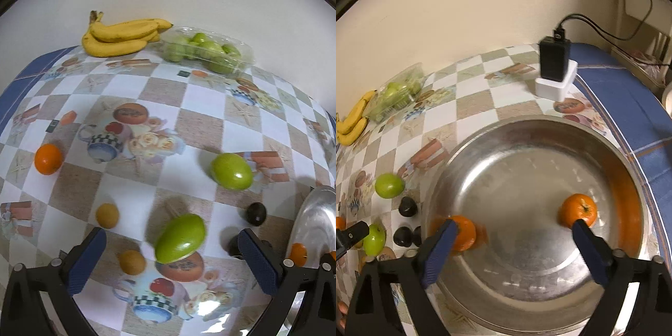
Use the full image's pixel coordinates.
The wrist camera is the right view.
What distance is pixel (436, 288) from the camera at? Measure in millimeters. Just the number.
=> 138
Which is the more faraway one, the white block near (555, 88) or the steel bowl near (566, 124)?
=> white block
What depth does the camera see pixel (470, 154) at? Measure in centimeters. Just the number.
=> 18.1
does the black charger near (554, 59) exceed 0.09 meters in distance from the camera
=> yes
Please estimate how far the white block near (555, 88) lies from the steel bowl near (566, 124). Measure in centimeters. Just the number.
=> 8.0
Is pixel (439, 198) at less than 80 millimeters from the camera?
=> no
